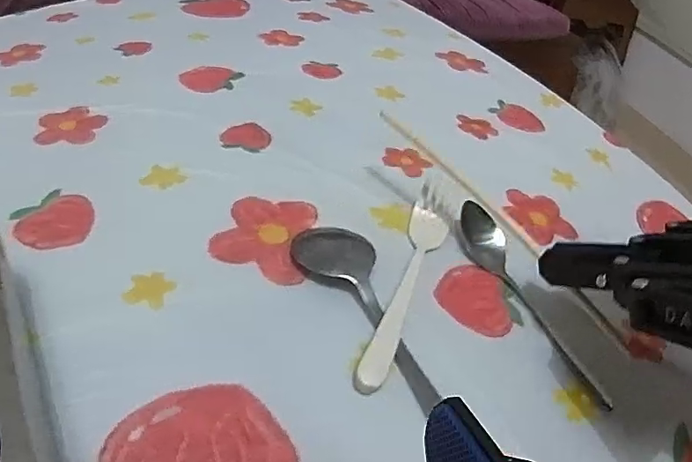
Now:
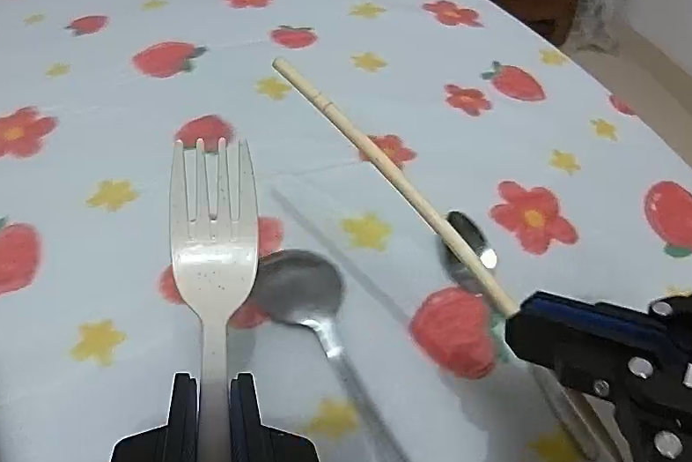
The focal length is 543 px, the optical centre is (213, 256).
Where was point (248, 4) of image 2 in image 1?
[281, 43]
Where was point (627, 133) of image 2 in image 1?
[619, 161]
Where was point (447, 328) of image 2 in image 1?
[468, 295]
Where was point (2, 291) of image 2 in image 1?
[56, 246]
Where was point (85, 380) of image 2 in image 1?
[137, 320]
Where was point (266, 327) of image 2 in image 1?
[306, 285]
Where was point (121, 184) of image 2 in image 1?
[170, 169]
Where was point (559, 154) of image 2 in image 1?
[559, 173]
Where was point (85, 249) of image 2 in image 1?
[138, 216]
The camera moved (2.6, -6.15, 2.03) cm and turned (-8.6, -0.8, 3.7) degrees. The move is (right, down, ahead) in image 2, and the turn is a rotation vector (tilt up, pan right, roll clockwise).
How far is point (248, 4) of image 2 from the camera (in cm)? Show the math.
In image 1: (281, 43)
Lens distortion: too large to triangulate
Depth ≈ 43.1 cm
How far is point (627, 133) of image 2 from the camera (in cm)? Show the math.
In image 1: (619, 161)
Lens distortion: too large to triangulate
Depth ≈ 32.2 cm
